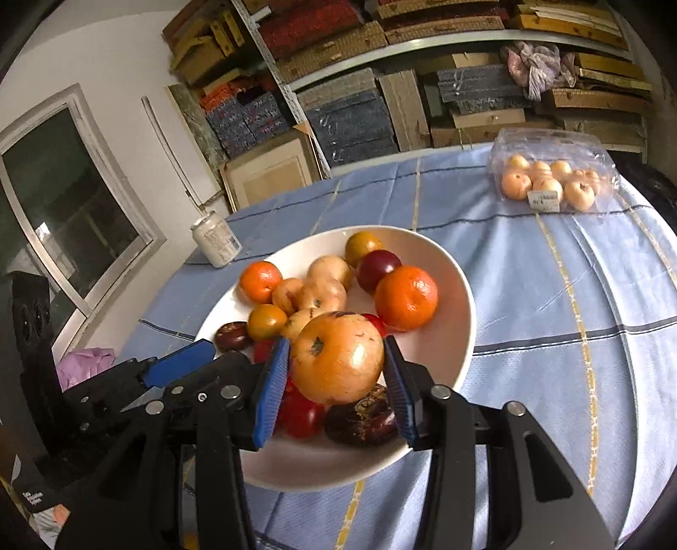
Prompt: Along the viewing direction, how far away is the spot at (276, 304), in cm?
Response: It's about 24.2 centimeters away.

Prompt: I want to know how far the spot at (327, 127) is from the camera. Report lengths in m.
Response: I'd say 1.135 meters.

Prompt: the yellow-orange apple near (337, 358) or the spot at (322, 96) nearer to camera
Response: The yellow-orange apple near (337, 358) is nearer.

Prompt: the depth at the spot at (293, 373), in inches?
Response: I'd say 4.3 inches.

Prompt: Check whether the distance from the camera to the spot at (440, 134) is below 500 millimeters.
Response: No

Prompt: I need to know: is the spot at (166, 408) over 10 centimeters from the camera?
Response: No

